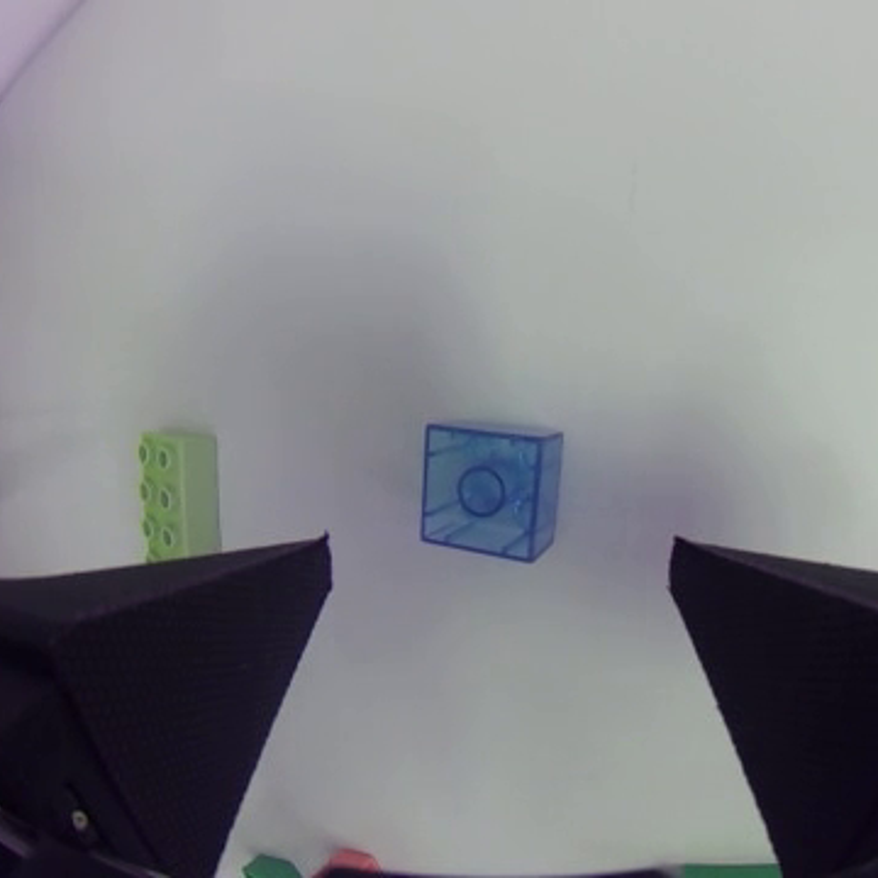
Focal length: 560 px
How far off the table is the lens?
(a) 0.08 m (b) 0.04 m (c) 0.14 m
(c)
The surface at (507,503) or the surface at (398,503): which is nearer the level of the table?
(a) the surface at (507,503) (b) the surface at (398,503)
(b)
